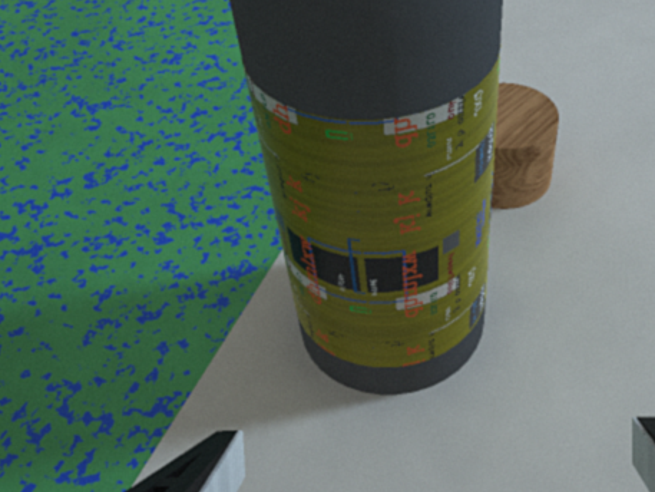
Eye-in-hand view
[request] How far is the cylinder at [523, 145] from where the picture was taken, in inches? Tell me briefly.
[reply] The cylinder at [523, 145] has a depth from the camera of 10.8 in.
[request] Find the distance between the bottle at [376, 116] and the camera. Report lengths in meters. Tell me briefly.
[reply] Along the camera's viewing axis, the bottle at [376, 116] is 0.169 m out.
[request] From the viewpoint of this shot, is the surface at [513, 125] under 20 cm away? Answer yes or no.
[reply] no
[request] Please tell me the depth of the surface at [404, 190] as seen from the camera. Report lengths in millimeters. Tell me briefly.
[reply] The range from the camera to the surface at [404, 190] is 185 mm.
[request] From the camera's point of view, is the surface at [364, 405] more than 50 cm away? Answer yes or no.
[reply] no
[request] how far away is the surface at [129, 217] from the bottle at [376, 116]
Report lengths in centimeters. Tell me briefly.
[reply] The estimated distance from the surface at [129, 217] to the bottle at [376, 116] is 16.9 cm.
